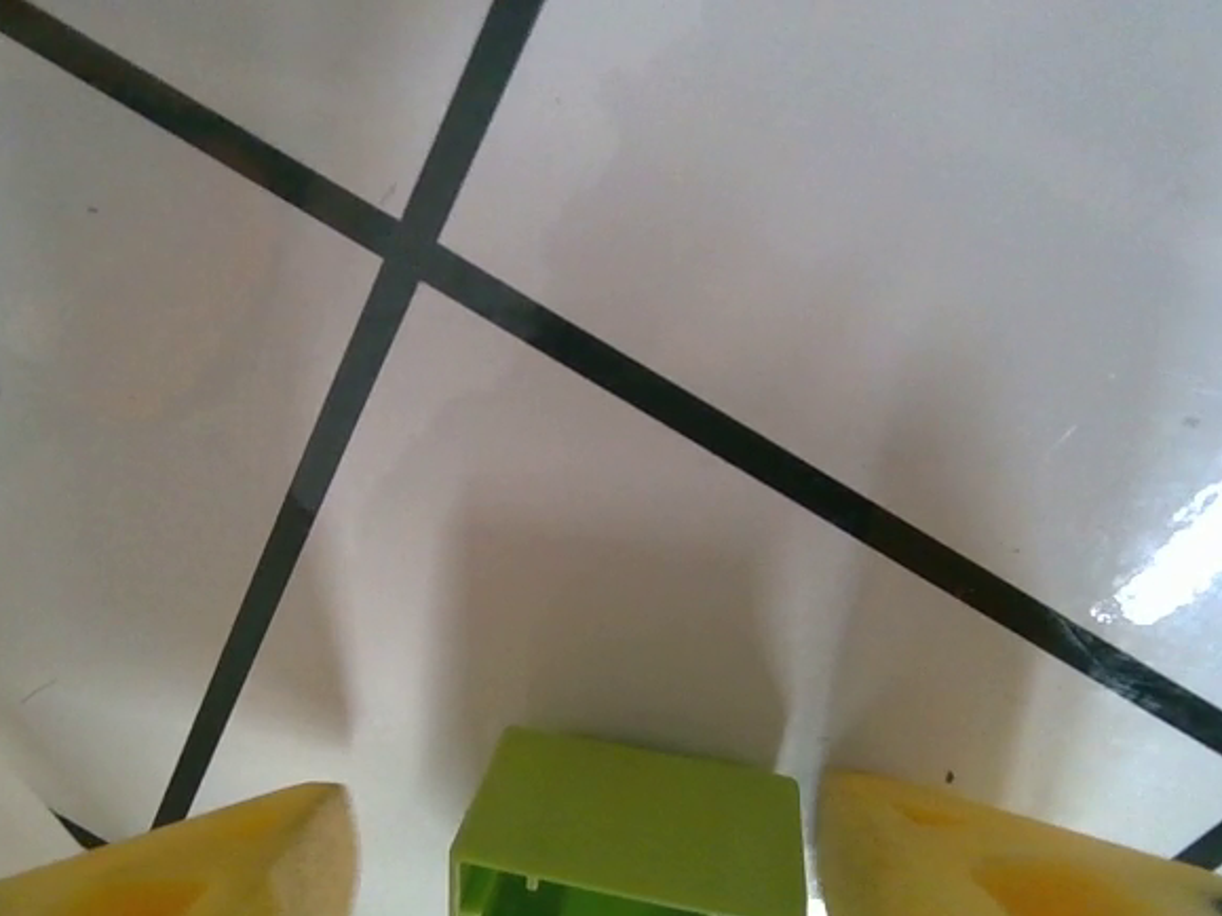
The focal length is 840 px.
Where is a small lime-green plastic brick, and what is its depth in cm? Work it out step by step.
Position in the image: (627, 834)
Edges: (450, 870), (805, 870)
Size in pixels = 805 - 450 = 355 px
Real size ≈ 3.2 cm
Depth = focal length · real size / size in pixels = 840 · 3.2 / 355 = 7.6 cm
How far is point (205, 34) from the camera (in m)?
0.074
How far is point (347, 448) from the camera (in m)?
0.087
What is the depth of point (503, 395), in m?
0.081
